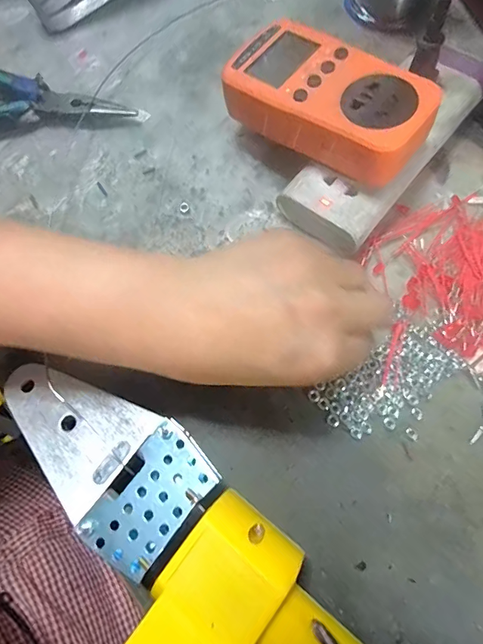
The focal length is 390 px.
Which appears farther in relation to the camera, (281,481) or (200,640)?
(281,481)

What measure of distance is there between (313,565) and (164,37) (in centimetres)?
39.6

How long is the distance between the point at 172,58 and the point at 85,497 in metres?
0.326

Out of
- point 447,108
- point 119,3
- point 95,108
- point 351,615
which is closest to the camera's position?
point 351,615

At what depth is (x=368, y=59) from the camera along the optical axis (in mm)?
236

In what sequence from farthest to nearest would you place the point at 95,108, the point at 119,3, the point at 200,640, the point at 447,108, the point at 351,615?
the point at 119,3 → the point at 95,108 → the point at 447,108 → the point at 351,615 → the point at 200,640

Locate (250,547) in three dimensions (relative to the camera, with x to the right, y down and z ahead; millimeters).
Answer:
(4, 100, 175)

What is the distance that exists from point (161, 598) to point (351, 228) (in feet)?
0.705

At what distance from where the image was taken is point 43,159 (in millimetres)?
294

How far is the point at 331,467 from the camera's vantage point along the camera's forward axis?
22.9cm

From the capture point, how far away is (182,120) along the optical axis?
303 millimetres

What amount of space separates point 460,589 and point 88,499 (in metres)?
0.204

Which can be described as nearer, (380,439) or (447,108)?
(380,439)

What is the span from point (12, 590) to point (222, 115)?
0.376 meters

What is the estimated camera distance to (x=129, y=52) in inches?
12.63

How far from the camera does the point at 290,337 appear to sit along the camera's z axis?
0.162 meters

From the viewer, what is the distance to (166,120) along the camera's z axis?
0.991 feet

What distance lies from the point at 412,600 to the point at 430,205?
243mm

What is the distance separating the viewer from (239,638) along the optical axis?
16.1 centimetres

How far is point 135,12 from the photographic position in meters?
0.331

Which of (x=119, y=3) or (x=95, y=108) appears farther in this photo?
(x=119, y=3)

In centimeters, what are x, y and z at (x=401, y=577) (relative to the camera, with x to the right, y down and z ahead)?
(8.6, 13.8, 21.3)

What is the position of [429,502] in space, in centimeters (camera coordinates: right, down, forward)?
(10.7, 10.3, 22.5)
